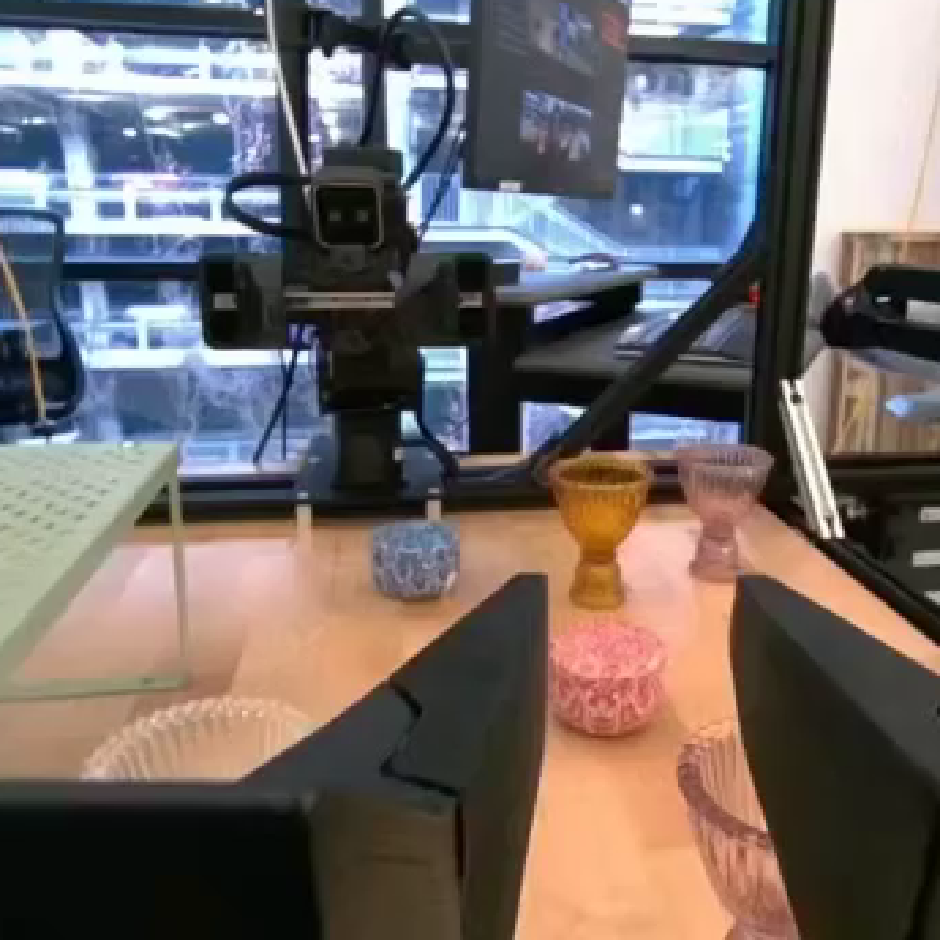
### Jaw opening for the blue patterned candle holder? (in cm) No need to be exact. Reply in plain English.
Somewhere near 6 cm.

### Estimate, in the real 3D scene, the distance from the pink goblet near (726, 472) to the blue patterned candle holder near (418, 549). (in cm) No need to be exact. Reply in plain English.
roughly 22 cm

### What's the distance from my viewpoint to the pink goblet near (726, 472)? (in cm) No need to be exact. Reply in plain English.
I'd estimate 64 cm.

